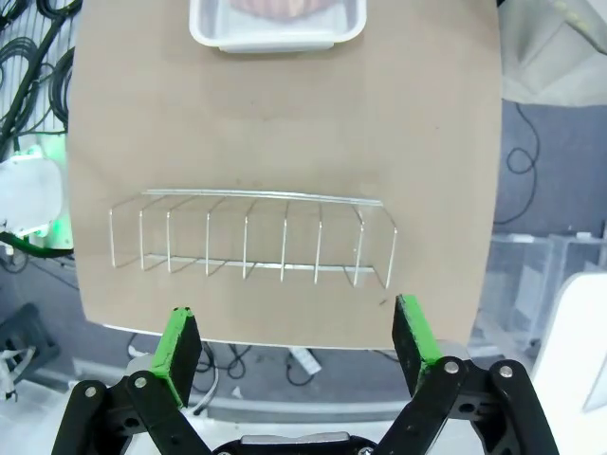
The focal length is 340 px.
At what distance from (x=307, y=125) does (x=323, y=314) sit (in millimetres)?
239

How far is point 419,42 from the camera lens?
37.0cm

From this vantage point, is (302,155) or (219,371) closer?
(302,155)

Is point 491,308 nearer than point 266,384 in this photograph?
Yes

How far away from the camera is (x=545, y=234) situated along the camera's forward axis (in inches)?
50.20

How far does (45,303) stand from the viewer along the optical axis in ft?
5.190

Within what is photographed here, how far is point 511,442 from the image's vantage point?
66 mm

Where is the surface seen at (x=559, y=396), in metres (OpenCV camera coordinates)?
(0.501, 0.325, 0.497)

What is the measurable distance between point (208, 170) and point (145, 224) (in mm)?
117

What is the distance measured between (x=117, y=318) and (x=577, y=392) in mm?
874

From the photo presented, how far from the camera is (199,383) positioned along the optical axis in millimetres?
1560

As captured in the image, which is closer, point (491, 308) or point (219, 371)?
point (491, 308)

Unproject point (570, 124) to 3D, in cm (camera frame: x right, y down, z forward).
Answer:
(119.0, -49.2, 117.8)

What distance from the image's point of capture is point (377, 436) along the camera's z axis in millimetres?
1428

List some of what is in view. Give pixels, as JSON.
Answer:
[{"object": "wire rack", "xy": [251, 237]}]

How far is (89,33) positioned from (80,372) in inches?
79.31

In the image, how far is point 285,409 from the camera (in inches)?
61.00

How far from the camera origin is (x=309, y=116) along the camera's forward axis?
1.302ft
